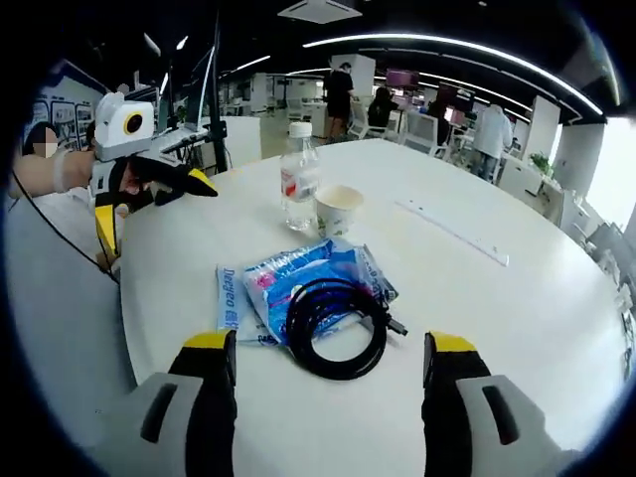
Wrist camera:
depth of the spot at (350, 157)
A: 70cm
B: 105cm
A: 70cm
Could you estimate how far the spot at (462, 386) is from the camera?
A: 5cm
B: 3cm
A: 5cm
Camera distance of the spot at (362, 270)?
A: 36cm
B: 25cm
B: 25cm
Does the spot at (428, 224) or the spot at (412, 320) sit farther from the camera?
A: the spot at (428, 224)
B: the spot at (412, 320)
A: the spot at (428, 224)
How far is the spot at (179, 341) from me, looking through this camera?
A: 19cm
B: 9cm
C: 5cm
A: 19cm
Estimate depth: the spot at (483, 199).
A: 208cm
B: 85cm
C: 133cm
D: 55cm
D: 55cm
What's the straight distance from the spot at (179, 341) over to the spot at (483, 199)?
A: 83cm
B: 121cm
A: 83cm
